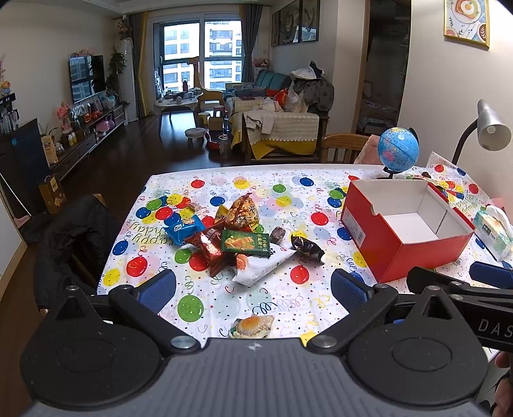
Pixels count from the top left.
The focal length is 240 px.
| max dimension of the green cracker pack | 0.09 m |
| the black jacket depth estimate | 0.51 m |
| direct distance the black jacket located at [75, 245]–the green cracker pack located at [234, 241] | 0.46 m |
